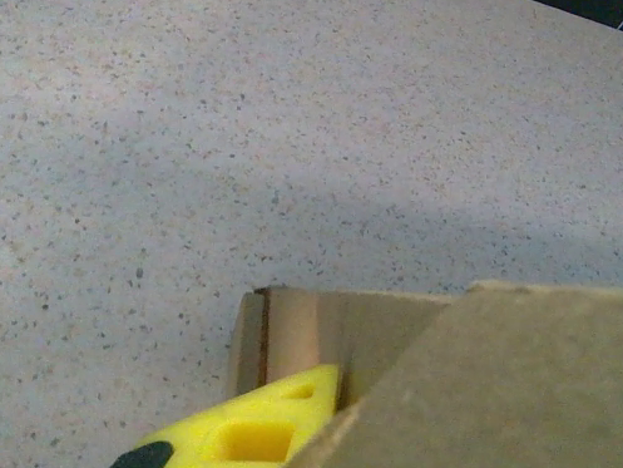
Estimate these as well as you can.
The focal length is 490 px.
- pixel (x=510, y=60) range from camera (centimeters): 45.1
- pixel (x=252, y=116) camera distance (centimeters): 31.8
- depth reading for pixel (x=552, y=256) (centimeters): 32.6
